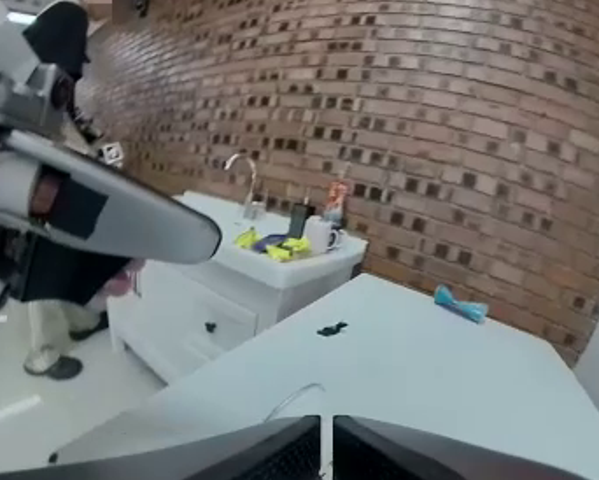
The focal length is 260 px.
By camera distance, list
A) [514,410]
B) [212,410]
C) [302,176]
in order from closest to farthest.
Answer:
[212,410]
[514,410]
[302,176]

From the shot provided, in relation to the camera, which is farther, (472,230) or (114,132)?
(114,132)

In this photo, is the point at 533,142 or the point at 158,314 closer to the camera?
the point at 533,142

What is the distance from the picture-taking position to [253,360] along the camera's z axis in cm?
29.2

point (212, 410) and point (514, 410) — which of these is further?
point (514, 410)

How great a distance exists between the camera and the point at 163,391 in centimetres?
21.3

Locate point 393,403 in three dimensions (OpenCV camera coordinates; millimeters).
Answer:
(106, 186, 252)

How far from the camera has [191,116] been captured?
1.368 metres

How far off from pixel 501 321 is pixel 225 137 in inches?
53.74

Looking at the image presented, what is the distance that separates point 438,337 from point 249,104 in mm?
1179

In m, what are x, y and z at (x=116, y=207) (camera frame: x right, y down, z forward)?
(-0.073, -0.015, 0.097)

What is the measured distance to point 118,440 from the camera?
0.489 ft

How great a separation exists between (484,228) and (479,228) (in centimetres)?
1.6

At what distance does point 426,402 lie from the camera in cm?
25.9

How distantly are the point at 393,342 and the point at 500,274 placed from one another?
55.6 cm

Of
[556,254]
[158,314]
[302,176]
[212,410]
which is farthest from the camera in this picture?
[302,176]

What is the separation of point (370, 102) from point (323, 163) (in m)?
0.276

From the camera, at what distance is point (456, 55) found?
71.8 cm

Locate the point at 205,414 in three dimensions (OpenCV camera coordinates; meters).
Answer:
(-0.087, 0.151, 0.198)

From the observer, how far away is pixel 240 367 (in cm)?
27.3

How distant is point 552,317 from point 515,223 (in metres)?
0.327

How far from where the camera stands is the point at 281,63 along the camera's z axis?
3.483 ft

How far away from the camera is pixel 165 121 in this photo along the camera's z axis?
1498 millimetres
